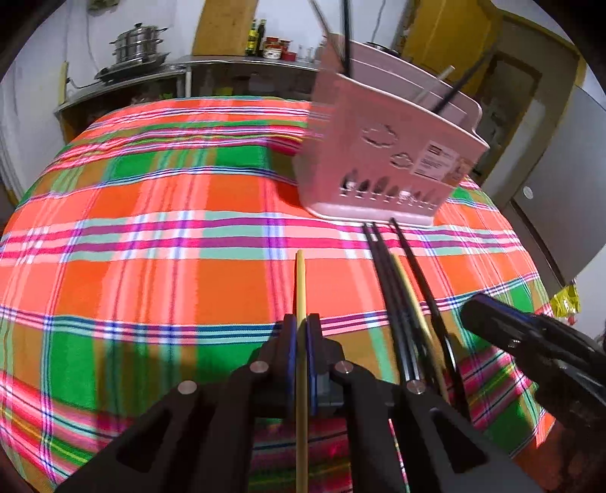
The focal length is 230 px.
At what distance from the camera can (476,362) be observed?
0.130m

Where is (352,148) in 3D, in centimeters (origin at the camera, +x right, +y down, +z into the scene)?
(3.5, -7.4, 13.9)

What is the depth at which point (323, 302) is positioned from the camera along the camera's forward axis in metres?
0.138

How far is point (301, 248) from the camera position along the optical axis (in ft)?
0.518

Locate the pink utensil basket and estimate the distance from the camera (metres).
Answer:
[383,167], 0.153 metres

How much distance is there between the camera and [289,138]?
0.790 feet

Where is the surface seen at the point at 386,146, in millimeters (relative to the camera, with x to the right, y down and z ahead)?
(59, -78, 138)

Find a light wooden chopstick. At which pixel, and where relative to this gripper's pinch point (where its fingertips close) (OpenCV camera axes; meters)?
(301, 281), offset (0.001, -0.023, 0.009)

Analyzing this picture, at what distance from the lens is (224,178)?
179 millimetres

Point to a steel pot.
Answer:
(138, 40)

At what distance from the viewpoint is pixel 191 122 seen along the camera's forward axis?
0.829ft

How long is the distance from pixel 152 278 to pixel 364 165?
15.8 centimetres

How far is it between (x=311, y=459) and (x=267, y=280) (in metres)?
0.105

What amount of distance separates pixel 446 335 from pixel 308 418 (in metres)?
0.112

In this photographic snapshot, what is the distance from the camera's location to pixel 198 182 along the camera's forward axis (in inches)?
6.73

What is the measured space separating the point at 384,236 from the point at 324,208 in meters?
0.056

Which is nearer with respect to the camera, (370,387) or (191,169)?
(370,387)

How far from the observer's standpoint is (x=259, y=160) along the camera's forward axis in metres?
0.203

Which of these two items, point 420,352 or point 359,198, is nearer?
point 420,352

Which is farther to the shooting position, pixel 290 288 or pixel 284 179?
pixel 284 179
